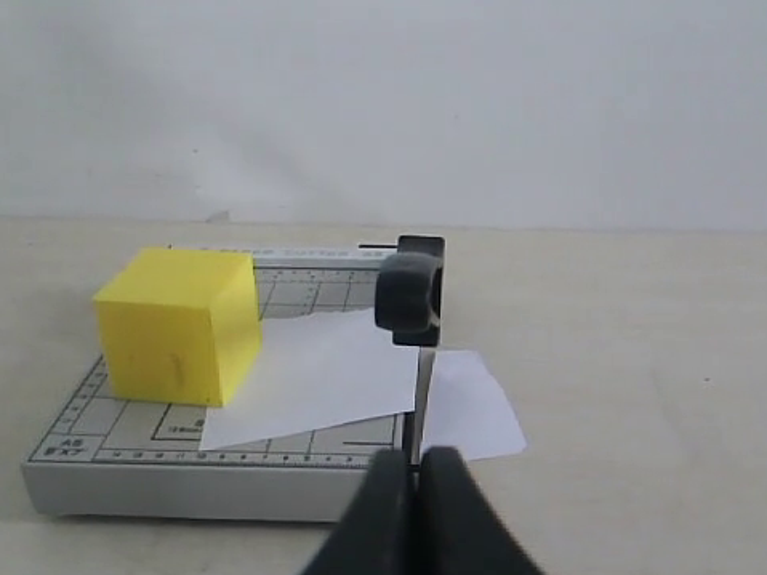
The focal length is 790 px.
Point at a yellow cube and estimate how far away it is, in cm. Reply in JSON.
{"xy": [180, 314], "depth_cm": 38.6}
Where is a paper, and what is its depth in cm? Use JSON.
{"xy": [329, 370], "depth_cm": 44.0}
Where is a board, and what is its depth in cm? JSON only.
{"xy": [111, 455], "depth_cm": 38.1}
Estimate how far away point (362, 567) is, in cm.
8.4
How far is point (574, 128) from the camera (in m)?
0.643
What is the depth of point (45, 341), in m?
0.537
